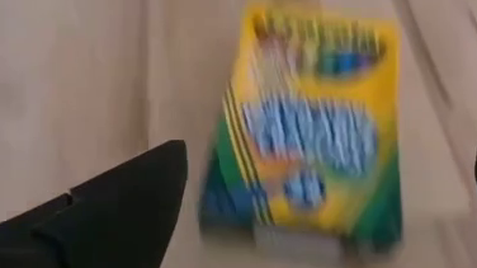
[request] How long is the yellow-green crayon box please?
[reply] 10 centimetres.
[request] i need the depth for the yellow-green crayon box
[reply] 15 centimetres.
[request] For a 5 centimetres opening, is the yellow-green crayon box narrow enough?
[reply] No.
